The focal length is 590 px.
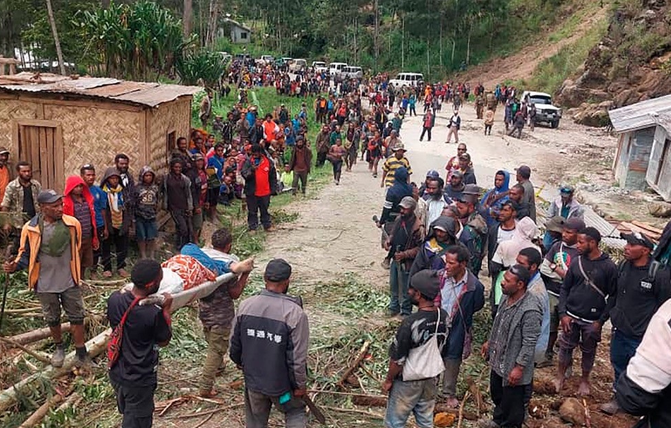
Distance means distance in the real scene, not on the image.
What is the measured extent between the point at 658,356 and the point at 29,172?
7417mm

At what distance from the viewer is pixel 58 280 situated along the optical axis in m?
5.46

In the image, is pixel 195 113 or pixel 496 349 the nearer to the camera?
pixel 496 349

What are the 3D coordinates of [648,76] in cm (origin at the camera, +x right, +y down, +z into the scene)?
(1442, -631, 2724)

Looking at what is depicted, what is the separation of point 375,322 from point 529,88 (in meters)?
33.9

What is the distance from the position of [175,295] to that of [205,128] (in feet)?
60.8

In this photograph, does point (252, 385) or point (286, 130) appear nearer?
point (252, 385)

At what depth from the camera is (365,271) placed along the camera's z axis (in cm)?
909

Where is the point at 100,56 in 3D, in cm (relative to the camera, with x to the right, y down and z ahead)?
(-599, -400, 1496)

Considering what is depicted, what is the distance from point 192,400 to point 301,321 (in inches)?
80.0

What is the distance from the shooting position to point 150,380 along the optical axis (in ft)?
13.8

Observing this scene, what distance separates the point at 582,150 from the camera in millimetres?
23080

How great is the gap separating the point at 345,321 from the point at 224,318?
2.29 meters

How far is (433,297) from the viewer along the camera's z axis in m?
4.11

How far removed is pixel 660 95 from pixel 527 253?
79.1 ft

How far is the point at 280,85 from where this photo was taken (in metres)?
36.0

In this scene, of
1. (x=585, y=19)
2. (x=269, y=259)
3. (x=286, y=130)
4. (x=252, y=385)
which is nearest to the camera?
(x=252, y=385)

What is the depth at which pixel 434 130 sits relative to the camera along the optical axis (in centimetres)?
2729

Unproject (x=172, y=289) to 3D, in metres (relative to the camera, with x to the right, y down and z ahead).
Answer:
(-1.23, 0.57, 4.43)

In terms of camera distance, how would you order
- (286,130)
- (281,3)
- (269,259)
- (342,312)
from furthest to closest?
1. (281,3)
2. (286,130)
3. (269,259)
4. (342,312)

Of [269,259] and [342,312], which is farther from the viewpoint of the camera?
[269,259]

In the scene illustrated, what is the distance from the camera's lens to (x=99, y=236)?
788cm

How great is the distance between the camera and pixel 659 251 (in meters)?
6.48
